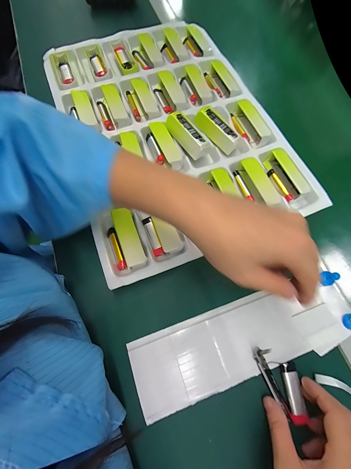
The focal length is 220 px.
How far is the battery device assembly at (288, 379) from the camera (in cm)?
23.5
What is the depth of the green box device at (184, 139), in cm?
32.8
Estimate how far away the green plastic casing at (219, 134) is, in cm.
33.4
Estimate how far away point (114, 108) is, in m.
0.346
